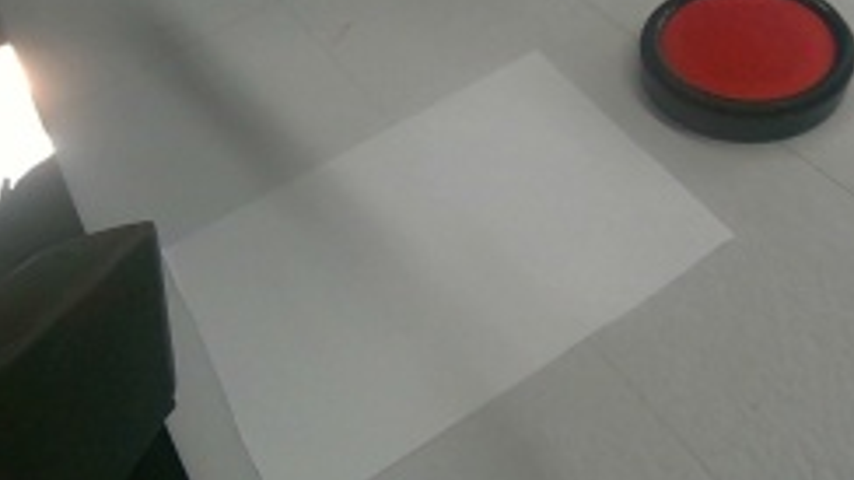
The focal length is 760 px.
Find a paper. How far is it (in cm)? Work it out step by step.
Pixel: (390, 289)
Opposite edges: (230, 388), (628, 140)
Size in the image = √((628 − 230)² + (388 − 140)²) = 469 px
Real size ≈ 14.4 cm
Depth = focal length × real size ÷ size in the image = 760 × 14.4 ÷ 469 = 23.3 cm
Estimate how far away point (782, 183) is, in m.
0.23
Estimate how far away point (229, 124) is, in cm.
28.1
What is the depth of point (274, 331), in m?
0.23
